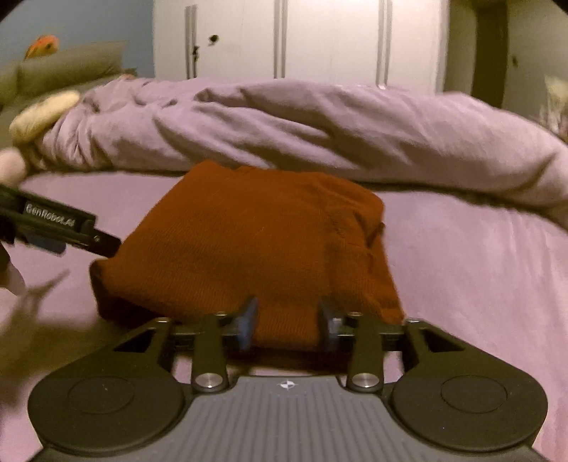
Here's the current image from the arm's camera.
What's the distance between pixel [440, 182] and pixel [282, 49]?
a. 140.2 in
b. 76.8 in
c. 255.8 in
b. 76.8 in
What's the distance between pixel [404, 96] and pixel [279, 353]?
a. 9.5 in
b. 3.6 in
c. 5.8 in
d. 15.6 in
d. 15.6 in
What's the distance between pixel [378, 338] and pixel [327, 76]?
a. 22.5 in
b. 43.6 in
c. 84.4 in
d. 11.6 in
c. 84.4 in
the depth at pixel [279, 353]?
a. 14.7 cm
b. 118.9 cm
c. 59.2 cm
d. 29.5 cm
a. 14.7 cm
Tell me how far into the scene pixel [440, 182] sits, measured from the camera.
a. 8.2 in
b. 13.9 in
b. 13.9 in
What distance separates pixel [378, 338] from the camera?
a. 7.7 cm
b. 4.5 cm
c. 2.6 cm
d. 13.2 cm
a. 7.7 cm
